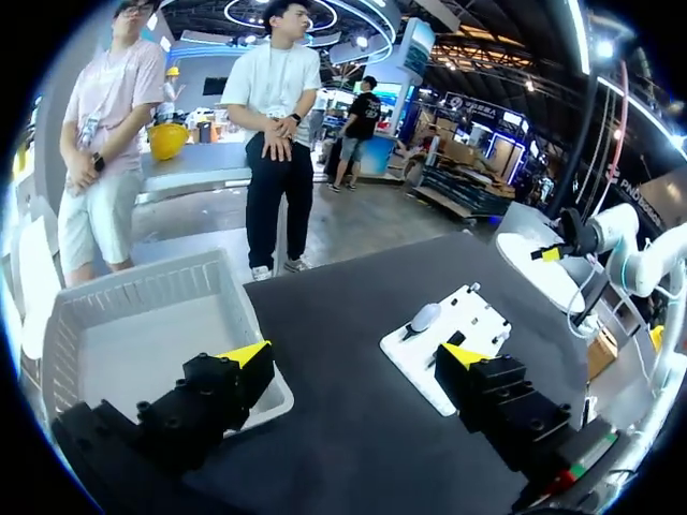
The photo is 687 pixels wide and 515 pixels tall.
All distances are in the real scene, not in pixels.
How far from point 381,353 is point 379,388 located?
2.23 inches

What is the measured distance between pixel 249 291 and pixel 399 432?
0.29 m

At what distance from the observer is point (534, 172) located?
369.6 cm

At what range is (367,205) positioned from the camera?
2557 mm

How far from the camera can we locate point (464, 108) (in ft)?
14.78

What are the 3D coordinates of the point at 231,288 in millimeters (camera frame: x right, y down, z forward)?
(-147, 31, 243)

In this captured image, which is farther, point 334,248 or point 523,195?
point 523,195

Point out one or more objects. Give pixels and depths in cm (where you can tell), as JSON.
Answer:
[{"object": "case", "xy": [426, 314], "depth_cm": 30.9}, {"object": "white slatted basket", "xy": [141, 333]}]

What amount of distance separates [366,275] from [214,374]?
1.253 ft

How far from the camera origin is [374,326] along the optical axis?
337mm

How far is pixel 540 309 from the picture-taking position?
507 millimetres

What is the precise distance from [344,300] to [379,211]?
7.338 feet

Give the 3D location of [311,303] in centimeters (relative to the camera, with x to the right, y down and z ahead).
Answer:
(-6.5, 6.2, 34.1)

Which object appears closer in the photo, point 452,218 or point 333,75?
point 452,218

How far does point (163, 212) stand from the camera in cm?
152.8

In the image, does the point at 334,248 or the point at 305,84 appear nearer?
the point at 305,84

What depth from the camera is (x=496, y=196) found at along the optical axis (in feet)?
9.46

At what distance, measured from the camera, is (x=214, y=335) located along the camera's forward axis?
25.2 centimetres
